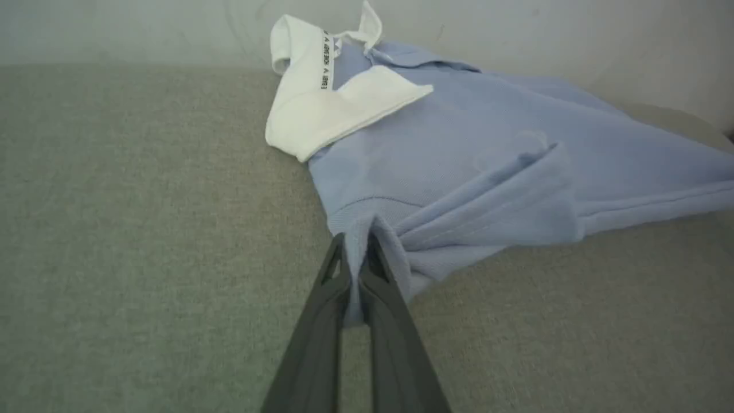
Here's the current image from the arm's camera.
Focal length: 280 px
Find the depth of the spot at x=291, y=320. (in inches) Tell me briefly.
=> Looking through the camera, the spot at x=291, y=320 is about 5.5in away.
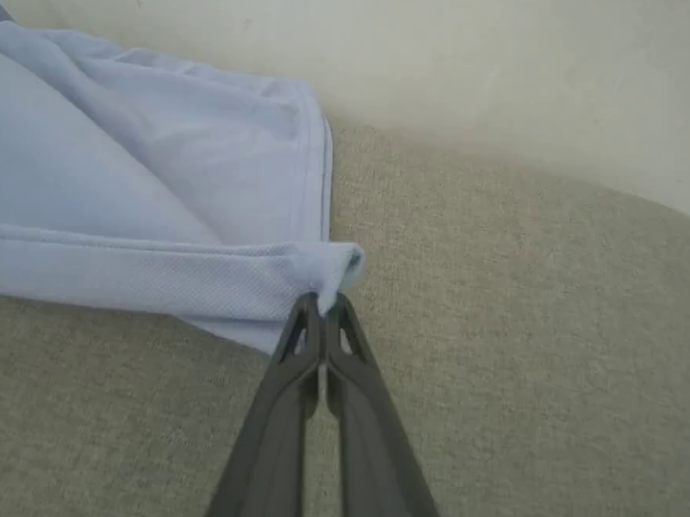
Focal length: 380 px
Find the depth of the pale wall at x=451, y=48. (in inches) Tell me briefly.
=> Looking through the camera, the pale wall at x=451, y=48 is about 12.9in away.
